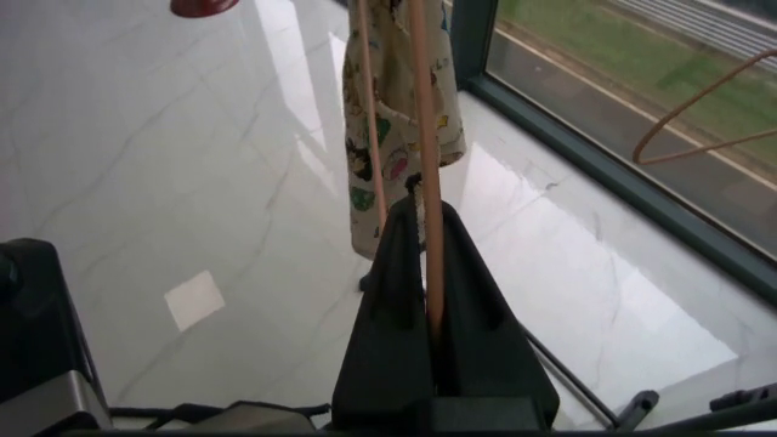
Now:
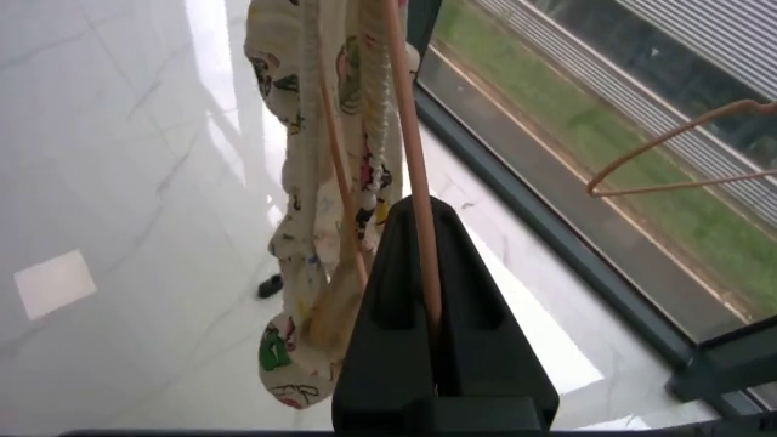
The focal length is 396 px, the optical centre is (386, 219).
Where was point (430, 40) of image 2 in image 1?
[495, 26]
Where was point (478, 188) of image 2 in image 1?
[562, 168]
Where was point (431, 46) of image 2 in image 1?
[498, 30]
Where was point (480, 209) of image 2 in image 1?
[565, 188]
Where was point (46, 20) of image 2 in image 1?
[169, 80]
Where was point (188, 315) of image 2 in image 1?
[302, 311]
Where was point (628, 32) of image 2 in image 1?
out of view
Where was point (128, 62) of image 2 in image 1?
[230, 103]
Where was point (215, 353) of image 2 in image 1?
[327, 344]
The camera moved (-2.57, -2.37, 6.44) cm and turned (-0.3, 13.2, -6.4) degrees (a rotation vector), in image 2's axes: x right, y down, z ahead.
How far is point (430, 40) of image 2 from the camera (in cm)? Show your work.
Match in image 1: (495, 26)
Lens distortion: small
Corrected for the turn = (495, 26) rotated by (0.3, -13.2, 6.4) degrees = (421, 39)
Parallax in x = 421 − 430 = -9 px, too small to triangulate
Depth ≈ 155.7 cm
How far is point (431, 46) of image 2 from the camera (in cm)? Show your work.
Match in image 1: (498, 30)
Lens distortion: small
Corrected for the turn = (498, 30) rotated by (0.3, -13.2, 6.4) degrees = (424, 44)
Parallax in x = 424 − 431 = -7 px, too small to triangulate
Depth ≈ 156.3 cm
